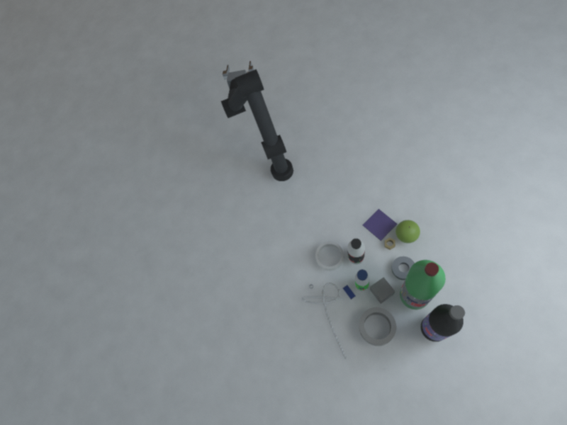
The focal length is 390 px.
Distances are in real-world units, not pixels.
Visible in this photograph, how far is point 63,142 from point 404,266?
148.0 cm

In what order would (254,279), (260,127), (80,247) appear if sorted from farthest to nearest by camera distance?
(80,247) → (254,279) → (260,127)

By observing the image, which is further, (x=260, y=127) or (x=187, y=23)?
(x=187, y=23)

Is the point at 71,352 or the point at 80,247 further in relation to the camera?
the point at 80,247

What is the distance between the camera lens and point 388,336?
1106 mm

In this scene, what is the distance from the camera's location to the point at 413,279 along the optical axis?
962mm

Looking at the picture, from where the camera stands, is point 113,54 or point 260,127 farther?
point 113,54

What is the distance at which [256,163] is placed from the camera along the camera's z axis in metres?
1.467

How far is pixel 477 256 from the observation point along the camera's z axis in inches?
47.06

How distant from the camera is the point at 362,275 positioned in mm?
1102

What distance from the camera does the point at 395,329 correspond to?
1.110 m

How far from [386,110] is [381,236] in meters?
0.502

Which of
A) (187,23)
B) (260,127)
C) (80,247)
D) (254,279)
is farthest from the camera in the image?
(187,23)

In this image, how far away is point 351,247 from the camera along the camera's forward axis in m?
1.156

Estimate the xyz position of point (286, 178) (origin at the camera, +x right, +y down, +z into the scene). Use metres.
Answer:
(0.011, -0.123, 1.398)

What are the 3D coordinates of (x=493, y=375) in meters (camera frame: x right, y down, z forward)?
(0.574, 0.445, 1.066)

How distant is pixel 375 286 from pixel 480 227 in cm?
39.3

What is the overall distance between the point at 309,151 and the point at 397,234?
0.452 metres

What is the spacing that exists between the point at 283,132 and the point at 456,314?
915 millimetres

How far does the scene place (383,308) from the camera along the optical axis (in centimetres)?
113.8

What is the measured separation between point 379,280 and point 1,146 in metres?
1.721

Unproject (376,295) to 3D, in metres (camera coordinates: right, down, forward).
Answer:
(0.276, 0.245, 1.157)

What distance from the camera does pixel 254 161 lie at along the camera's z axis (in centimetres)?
147.1
